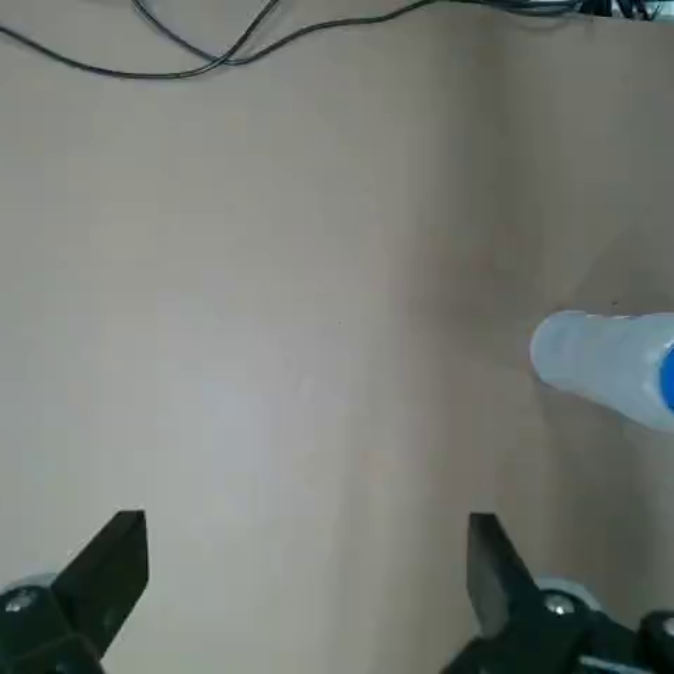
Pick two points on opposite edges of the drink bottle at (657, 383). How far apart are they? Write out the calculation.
True size ≈ 8.6 cm
Endpoints: (656, 428), (659, 313)
Size in pixels = sqrt((659 - 656)^2 + (428 - 313)^2) = 115 px
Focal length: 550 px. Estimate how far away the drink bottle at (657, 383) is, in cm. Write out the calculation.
Depth = focal length * true size / size in pixels = 550 * 8.6 / 115 = 41.1 cm
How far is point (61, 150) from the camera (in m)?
0.585
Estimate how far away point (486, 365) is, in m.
0.597
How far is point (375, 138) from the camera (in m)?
0.582
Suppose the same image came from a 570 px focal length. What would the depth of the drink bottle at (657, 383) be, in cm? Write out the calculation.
Depth = focal length * true size / size in pixels = 570 * 8.6 / 115 = 42.6 cm
